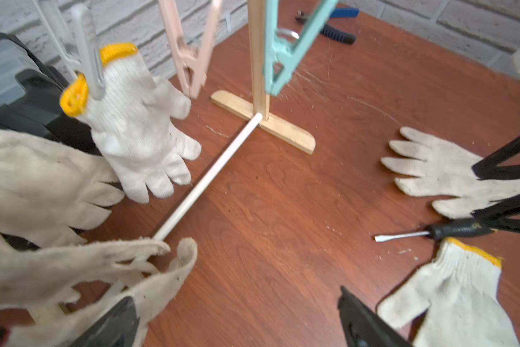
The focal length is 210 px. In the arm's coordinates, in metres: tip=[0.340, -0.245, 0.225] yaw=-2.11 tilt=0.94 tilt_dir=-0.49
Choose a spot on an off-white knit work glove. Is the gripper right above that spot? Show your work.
Off-white knit work glove: at (439, 161)
Spot straight below the gripper: (249, 298)
Gap right in the picture ≈ 0.319 m
Gap up in the picture ≈ 0.188 m
Picture right, in the arm's axes = (cos(yaw), sin(yaw)) = (cos(-2.11), sin(-2.11)) = (-0.513, -0.858)
Picture up, in the arm's axes = (-sin(yaw), cos(yaw)) = (0.858, -0.513)
Move = gap right × picture right + gap up × picture up = 0.319 × (-0.513, -0.858) + 0.188 × (0.858, -0.513) = (-0.002, -0.370) m
New position = tip + move = (0.340, -0.245) + (-0.002, -0.370) = (0.338, -0.615) m
Distance to move = √((-0.002)² + (-0.370)²) = 0.370 m
Lined up (within 0.02 m)? 0.370 ≥ 0.02, so no
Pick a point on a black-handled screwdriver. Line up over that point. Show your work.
Black-handled screwdriver: at (468, 227)
Spot straight below the gripper: (249, 298)
Gap right in the picture ≈ 0.304 m
Gap up in the picture ≈ 0.082 m
Picture right, in the arm's axes = (cos(yaw), sin(yaw)) = (cos(-2.11), sin(-2.11)) = (-0.513, -0.858)
Picture up, in the arm's axes = (-sin(yaw), cos(yaw)) = (0.858, -0.513)
Move = gap right × picture right + gap up × picture up = 0.304 × (-0.513, -0.858) + 0.082 × (0.858, -0.513) = (-0.086, -0.303) m
New position = tip + move = (0.340, -0.245) + (-0.086, -0.303) = (0.254, -0.548) m
Distance to move = √((-0.086)² + (-0.303)²) = 0.315 m
Already lined up (within 0.02 m)? 0.315 ≥ 0.02, so no
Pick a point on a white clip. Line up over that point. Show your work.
White clip: at (80, 48)
Spot straight below the gripper: (249, 298)
Gap right in the picture ≈ -0.102 m
Gap up in the picture ≈ 0.138 m
Picture right, in the arm's axes = (cos(yaw), sin(yaw)) = (cos(-2.11), sin(-2.11)) = (-0.513, -0.858)
Picture up, in the arm's axes = (-sin(yaw), cos(yaw)) = (0.858, -0.513)
Move = gap right × picture right + gap up × picture up = -0.102 × (-0.513, -0.858) + 0.138 × (0.858, -0.513) = (0.171, 0.017) m
New position = tip + move = (0.340, -0.245) + (0.171, 0.017) = (0.511, -0.228) m
Distance to move = √(0.171² + 0.017²) = 0.172 m
Already lined up (within 0.02 m)? 0.172 ≥ 0.02, so no
